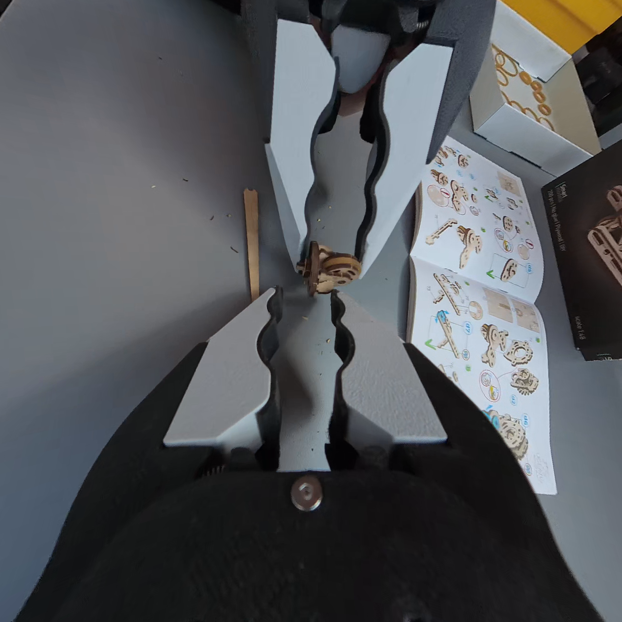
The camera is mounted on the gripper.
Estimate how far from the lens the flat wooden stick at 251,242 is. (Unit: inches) Close to 6.2 in.
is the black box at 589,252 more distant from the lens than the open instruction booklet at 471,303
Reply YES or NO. YES.
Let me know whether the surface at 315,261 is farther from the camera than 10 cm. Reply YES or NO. YES.
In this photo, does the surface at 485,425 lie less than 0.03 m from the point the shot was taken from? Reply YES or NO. NO.
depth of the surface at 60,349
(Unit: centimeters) 11.5 cm.
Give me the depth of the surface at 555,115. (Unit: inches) It's 14.3 in away.
